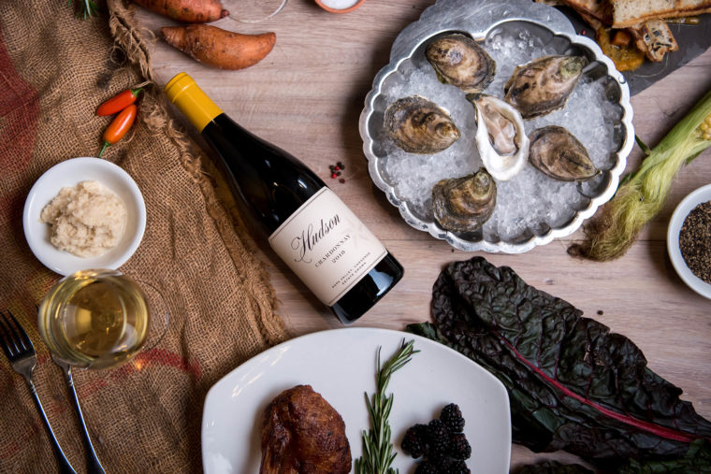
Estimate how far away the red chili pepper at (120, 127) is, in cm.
76.4
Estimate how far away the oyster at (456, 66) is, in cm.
74.2
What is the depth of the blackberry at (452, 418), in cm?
75.7
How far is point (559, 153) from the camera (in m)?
0.748
